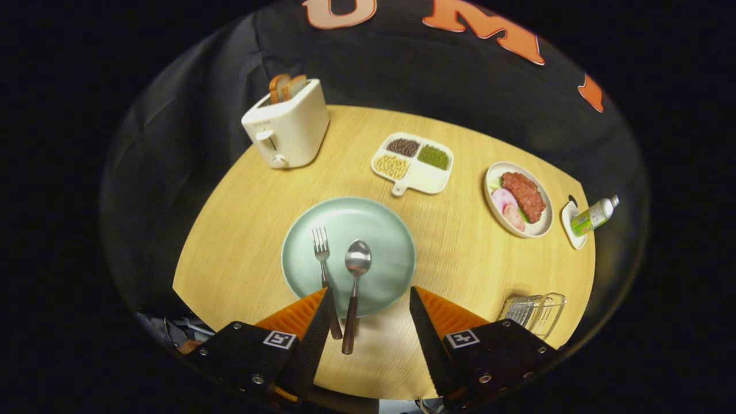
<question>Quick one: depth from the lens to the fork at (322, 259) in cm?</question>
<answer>30.0 centimeters.</answer>
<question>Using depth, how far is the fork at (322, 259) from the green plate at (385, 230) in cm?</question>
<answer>12.0 centimeters.</answer>
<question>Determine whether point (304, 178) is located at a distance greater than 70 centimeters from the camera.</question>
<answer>No.</answer>
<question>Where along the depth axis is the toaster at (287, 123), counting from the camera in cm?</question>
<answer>27.8 centimeters.</answer>
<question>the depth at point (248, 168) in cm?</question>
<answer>42.9 centimeters.</answer>
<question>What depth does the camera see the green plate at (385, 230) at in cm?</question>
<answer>32.1 centimeters.</answer>
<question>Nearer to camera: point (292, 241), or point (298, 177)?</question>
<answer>Point (292, 241).</answer>
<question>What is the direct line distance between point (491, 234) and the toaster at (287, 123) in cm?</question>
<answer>45.0 centimeters.</answer>
